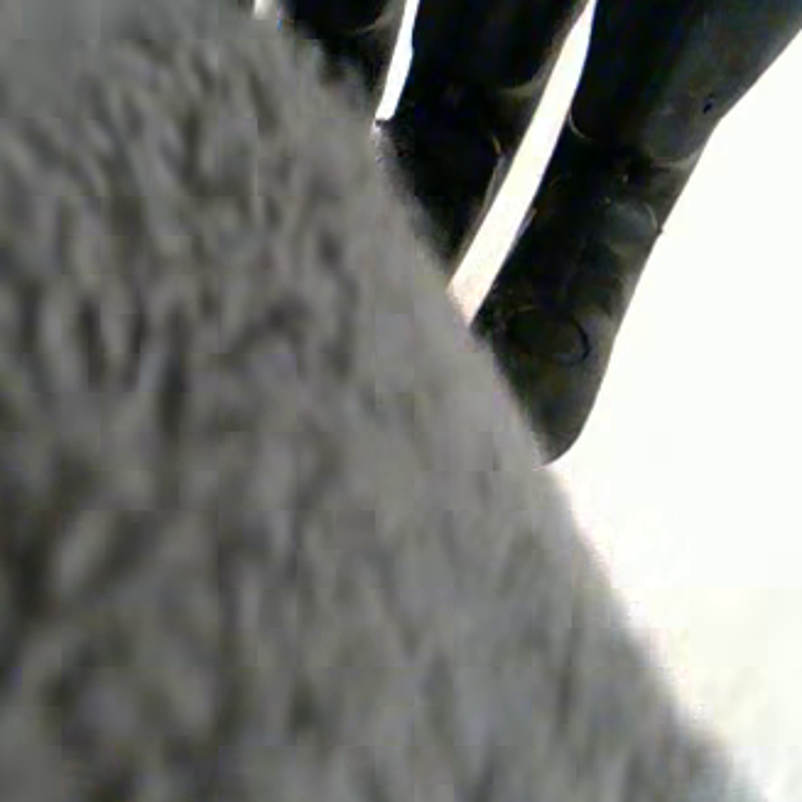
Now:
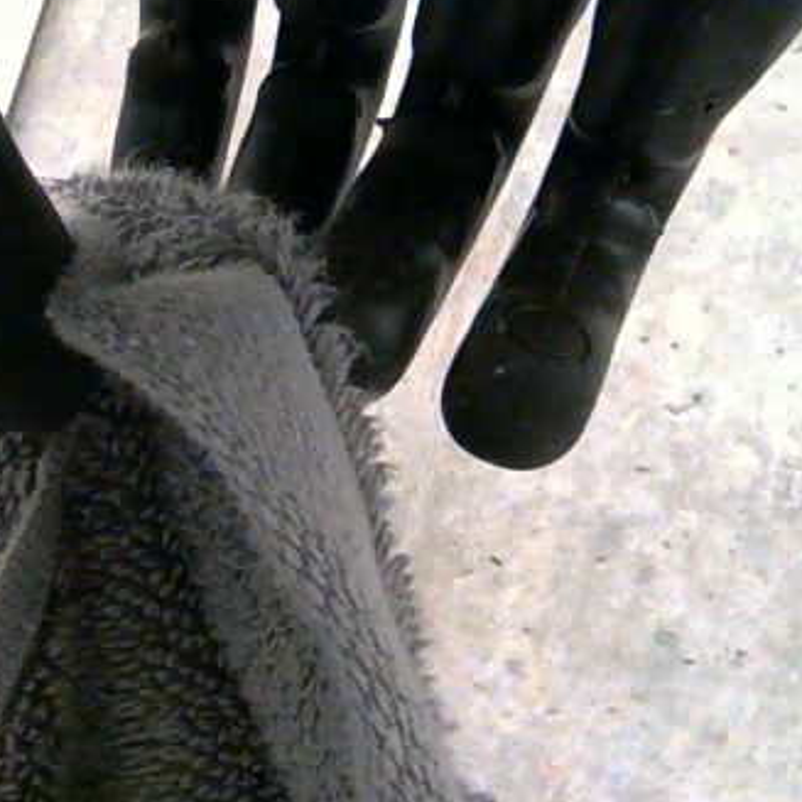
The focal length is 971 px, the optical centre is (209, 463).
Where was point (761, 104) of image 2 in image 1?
[775, 204]
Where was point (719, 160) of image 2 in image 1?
[721, 246]
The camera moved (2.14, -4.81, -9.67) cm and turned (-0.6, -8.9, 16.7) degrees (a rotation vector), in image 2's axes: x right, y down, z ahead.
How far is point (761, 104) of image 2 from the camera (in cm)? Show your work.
In image 1: (775, 204)
Lens distortion: small
With the camera's turn undone = (775, 204) rotated by (0.6, 8.9, -16.7) degrees = (883, -27)
Parallax in y = -27 - 104 = -131 px
Pixels from centre = -27 - 463 = -490 px
Depth = (focal length * move down - pixels from centre * move ahead) / parallax = (971 * (-4.81) - (-490) * (-9.67)) / (-131) = (-4670.51 - 4738.3) / (-131) = -9408.81 / (-131) = 71.8 cm
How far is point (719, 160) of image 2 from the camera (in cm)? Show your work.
In image 1: (721, 246)
Lens distortion: small
With the camera's turn undone = (721, 246) rotated by (0.6, 8.9, -16.7) degrees = (834, 39)
Parallax in y = 39 - 160 = -121 px
Pixels from centre = 39 - 463 = -424 px
Depth = (focal length * move down - pixels from centre * move ahead) / parallax = (971 * (-4.81) - (-424) * (-9.67)) / (-121) = (-4670.51 - 4100.08) / (-121) = -8770.59 / (-121) = 72.5 cm
